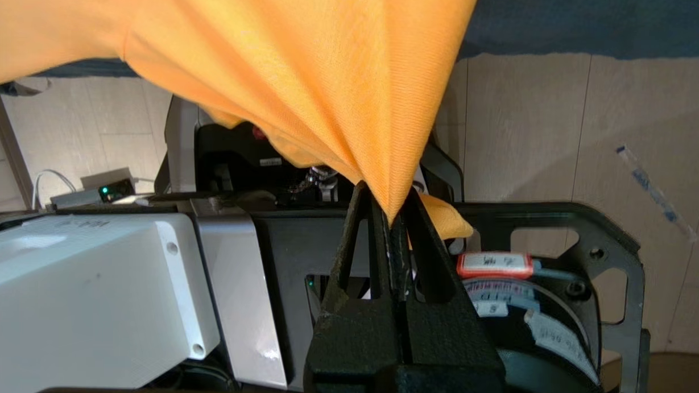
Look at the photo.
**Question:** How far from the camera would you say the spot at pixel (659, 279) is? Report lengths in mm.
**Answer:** Somewhere near 719 mm.

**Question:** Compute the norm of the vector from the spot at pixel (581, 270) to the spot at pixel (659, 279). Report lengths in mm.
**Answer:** 725 mm

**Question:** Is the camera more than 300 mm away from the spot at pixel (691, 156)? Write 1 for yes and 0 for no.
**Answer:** 1

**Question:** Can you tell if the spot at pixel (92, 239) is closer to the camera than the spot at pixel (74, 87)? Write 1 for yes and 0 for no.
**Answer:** 1

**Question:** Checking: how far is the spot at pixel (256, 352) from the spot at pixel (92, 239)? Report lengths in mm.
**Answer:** About 154 mm, straight-line.

